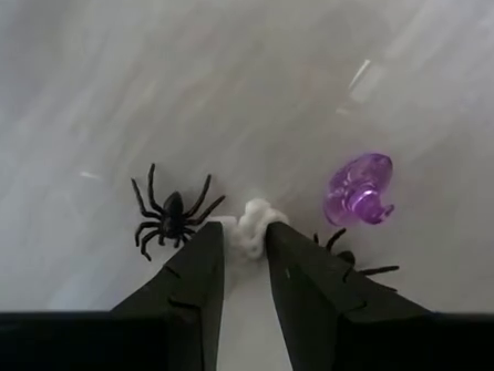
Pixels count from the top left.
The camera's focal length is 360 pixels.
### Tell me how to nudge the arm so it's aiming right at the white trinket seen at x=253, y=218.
Correction is 1 mm to the right and 8 mm up.

